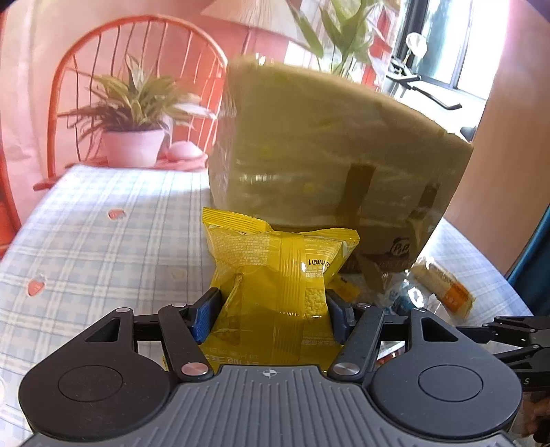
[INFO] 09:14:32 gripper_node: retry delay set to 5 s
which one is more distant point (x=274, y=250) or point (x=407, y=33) Point (x=407, y=33)
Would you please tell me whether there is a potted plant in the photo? Yes, there is a potted plant in the photo.
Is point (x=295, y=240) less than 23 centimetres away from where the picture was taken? Yes
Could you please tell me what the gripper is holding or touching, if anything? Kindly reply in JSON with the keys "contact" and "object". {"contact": true, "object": "shiny yellow bag"}
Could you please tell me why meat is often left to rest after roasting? Resting lets the juices settle back through the meat, so less runs out when it is carved.
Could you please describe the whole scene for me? A black gripper is at a table covered with a pale checked cloth, with a shiny yellow bag between its fingers. Behind the bag are a large brown box and some smaller items, including a few packets. Further back there are a potted plant, a red chair with a spindle back, and a bright window.
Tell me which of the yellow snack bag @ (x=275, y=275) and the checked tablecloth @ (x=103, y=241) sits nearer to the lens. The yellow snack bag
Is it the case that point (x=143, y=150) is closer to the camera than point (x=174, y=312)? No
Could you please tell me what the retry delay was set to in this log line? The retry delay was set to 5 s.
